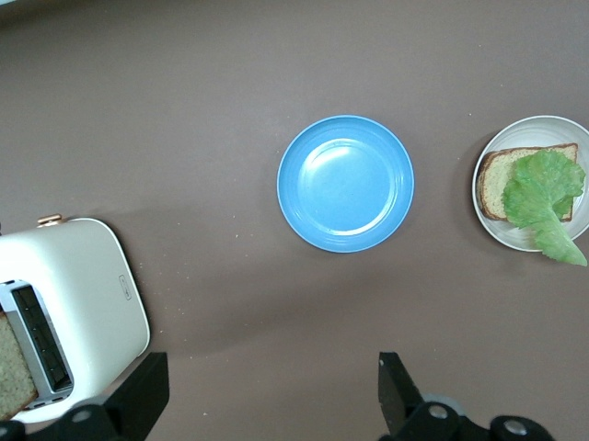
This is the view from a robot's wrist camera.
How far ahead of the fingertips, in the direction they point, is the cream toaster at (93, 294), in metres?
0.272 metres
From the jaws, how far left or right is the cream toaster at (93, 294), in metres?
left by 0.244 metres
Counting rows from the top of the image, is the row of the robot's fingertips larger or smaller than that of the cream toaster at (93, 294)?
larger
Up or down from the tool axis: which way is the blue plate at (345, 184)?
up
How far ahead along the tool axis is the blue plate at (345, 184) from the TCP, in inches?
14.8 inches
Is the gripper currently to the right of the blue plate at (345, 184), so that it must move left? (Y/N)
N
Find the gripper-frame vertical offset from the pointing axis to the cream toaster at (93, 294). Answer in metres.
down by 0.049 metres
